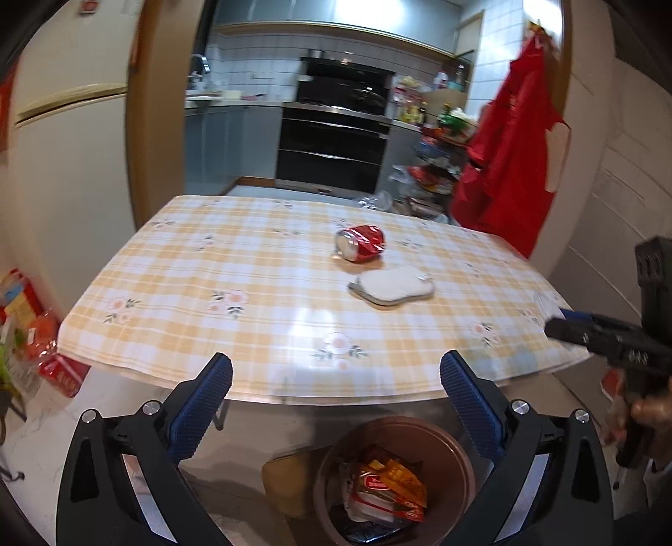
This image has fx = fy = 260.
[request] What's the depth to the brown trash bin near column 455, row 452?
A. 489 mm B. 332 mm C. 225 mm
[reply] B
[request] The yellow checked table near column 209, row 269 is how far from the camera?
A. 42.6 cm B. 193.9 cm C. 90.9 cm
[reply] A
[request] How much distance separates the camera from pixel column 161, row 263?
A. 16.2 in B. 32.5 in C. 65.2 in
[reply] A
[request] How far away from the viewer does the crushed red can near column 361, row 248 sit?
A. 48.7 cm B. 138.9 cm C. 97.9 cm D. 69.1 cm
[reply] A
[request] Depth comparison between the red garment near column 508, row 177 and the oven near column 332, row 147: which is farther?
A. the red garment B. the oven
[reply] B
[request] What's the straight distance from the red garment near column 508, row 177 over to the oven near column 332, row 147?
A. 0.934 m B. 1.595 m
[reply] B
